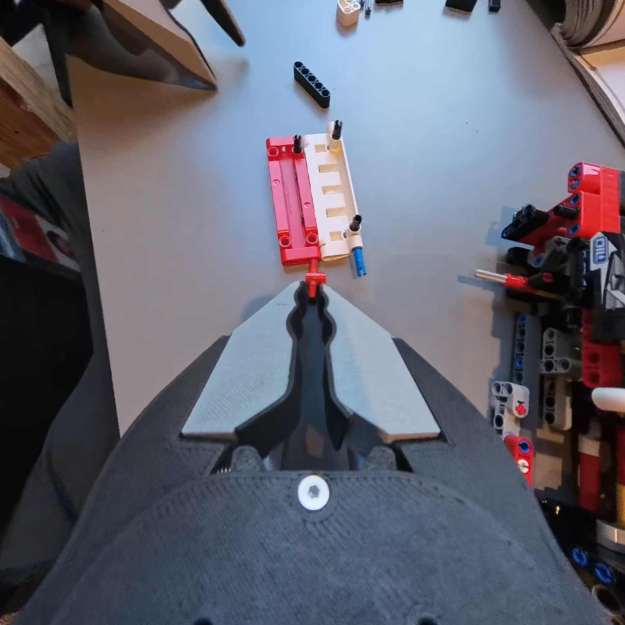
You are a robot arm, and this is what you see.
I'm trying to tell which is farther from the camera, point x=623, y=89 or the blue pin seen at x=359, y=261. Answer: Point x=623, y=89.
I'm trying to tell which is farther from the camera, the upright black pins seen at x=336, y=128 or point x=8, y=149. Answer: Point x=8, y=149.
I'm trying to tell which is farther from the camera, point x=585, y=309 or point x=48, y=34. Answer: Point x=48, y=34.
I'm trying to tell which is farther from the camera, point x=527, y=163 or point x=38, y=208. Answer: Point x=38, y=208.
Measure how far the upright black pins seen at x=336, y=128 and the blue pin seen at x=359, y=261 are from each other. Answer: 3.3 inches.
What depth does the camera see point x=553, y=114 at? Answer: 7.4 inches.
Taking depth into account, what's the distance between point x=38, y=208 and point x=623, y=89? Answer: 19.1 inches.
